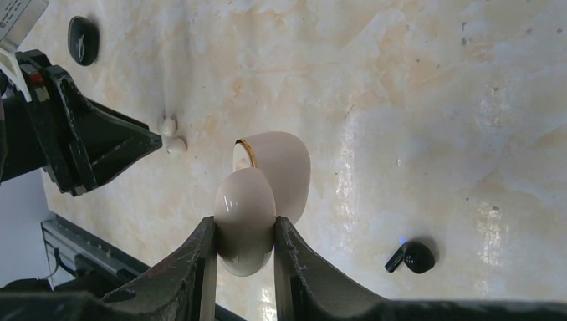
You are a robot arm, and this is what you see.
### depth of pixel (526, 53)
Approximately 6.4 in.

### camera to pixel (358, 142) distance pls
Looks like 8.8 in.

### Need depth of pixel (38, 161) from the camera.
Looks like 10.0 in.

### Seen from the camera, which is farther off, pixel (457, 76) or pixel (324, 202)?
Pixel (324, 202) is deeper.

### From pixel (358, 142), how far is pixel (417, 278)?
3.4 in

